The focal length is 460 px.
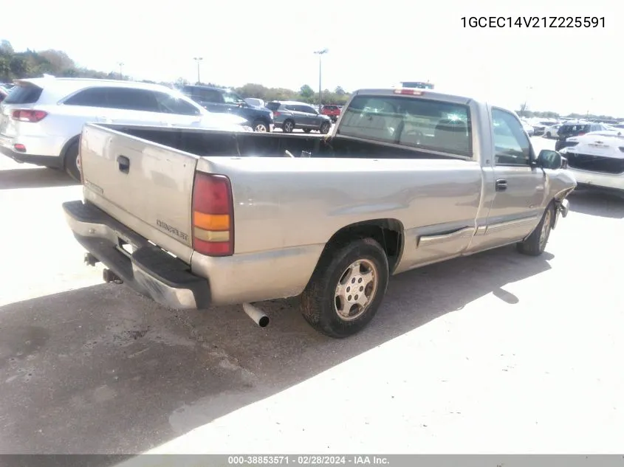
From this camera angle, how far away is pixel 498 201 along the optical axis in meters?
4.33

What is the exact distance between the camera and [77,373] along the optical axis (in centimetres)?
282

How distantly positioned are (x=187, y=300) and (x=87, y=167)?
1808 millimetres

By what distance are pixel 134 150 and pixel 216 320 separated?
143 cm

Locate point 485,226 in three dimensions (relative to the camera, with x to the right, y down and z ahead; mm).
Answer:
(1603, -68, 4293)

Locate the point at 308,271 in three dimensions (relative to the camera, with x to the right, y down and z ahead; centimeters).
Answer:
(-2, 24, 293)

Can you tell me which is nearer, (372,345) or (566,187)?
(372,345)

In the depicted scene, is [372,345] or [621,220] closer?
[372,345]

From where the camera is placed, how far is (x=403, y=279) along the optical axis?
4754 millimetres

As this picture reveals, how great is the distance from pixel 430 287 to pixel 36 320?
3.41 m

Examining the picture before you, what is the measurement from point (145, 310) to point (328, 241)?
1631 mm

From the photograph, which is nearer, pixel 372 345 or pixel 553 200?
pixel 372 345

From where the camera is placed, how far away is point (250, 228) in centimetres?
253

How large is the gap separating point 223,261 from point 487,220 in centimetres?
276

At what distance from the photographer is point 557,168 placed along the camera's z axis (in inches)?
192

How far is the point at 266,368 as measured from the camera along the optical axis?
3.04 meters

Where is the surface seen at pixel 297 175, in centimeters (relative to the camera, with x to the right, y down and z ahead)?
(-8, -34, 268)

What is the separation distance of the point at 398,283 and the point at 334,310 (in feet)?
5.21

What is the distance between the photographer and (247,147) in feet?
15.3

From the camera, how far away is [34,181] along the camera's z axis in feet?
26.3

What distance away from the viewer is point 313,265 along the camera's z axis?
2.94 metres

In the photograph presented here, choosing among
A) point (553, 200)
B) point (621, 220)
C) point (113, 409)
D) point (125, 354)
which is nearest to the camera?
point (113, 409)

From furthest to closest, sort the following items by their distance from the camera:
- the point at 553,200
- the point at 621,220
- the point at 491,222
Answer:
the point at 621,220, the point at 553,200, the point at 491,222
